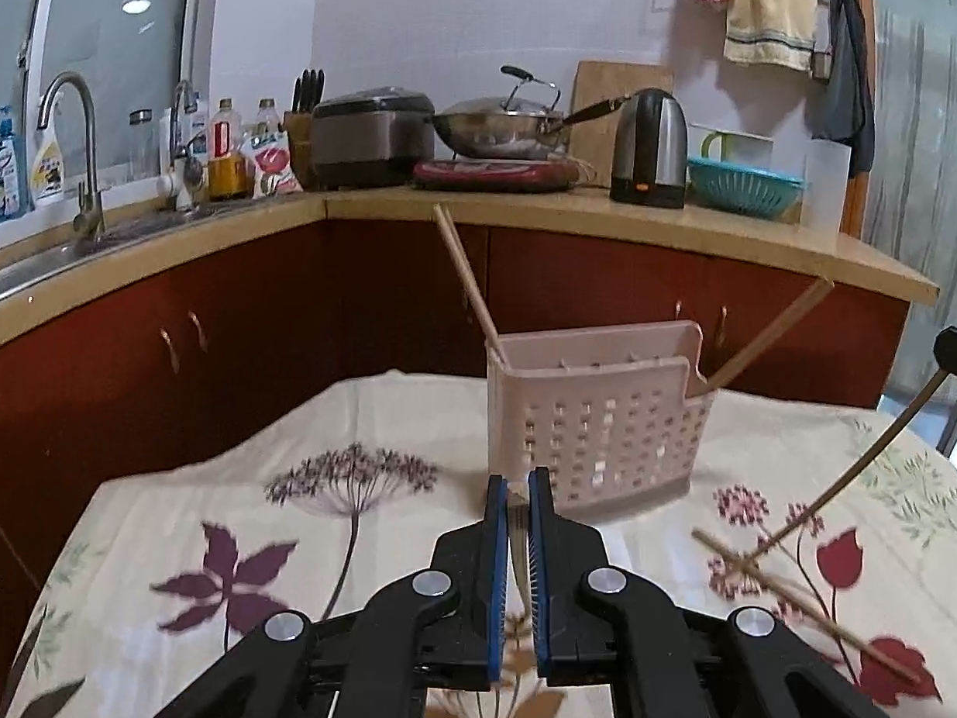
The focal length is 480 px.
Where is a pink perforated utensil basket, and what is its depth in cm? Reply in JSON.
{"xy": [609, 407], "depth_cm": 32.7}
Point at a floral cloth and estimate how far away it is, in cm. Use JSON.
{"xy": [333, 502], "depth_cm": 38.1}
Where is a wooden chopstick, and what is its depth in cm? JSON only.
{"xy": [729, 376], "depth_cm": 35.9}
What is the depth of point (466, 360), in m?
0.896
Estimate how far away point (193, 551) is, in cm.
30.5
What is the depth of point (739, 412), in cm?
56.8
